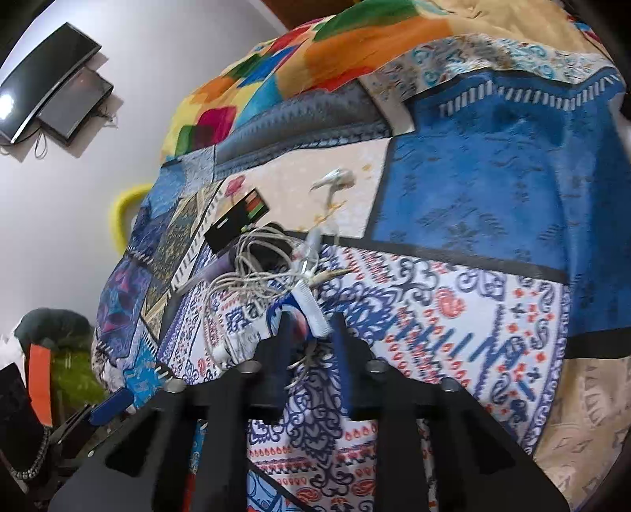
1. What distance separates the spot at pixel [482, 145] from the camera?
The camera is 0.119 m from the spot at pixel [482, 145].
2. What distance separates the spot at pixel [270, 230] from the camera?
The camera is 0.188 m from the spot at pixel [270, 230].
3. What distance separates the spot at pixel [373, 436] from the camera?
The camera is 0.096 m from the spot at pixel [373, 436].
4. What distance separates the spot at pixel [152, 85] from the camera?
The camera is 0.934 m from the spot at pixel [152, 85].
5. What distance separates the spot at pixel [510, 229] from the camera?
The camera is 0.096 m from the spot at pixel [510, 229].
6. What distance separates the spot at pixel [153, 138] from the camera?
The camera is 1.033 m from the spot at pixel [153, 138].
